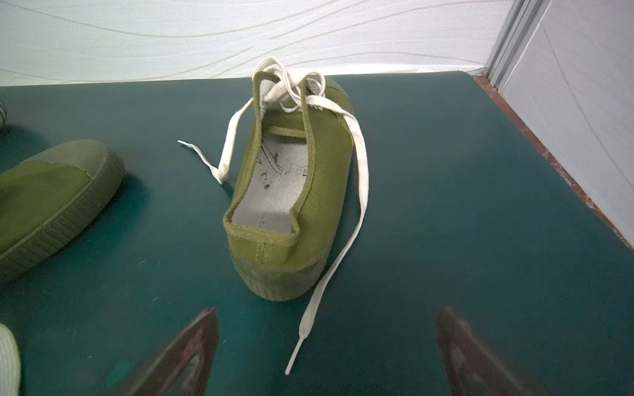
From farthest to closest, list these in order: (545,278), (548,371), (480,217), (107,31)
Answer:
(107,31) > (480,217) > (545,278) > (548,371)

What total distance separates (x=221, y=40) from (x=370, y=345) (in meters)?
0.454

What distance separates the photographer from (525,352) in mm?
151

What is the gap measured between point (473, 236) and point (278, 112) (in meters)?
0.209

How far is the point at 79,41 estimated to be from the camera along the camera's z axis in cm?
38.8

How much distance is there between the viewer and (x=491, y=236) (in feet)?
0.670

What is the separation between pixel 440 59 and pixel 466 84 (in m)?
0.063

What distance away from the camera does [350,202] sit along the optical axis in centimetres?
22.9

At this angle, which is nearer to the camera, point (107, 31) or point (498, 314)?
point (498, 314)

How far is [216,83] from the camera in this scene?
39.7cm

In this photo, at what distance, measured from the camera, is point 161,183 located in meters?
0.250

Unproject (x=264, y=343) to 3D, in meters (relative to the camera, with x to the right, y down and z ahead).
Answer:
(-0.039, 0.097, 0.156)

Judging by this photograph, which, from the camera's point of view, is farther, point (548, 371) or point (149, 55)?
point (149, 55)

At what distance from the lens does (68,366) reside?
5.88 inches

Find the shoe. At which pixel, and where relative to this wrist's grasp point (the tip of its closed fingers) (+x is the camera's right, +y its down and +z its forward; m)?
[302,206], offset (-0.017, -0.044, 0.061)

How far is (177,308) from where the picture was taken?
0.558 feet

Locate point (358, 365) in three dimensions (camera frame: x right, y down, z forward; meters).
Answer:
(0.026, 0.106, 0.148)

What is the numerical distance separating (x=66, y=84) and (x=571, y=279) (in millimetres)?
748
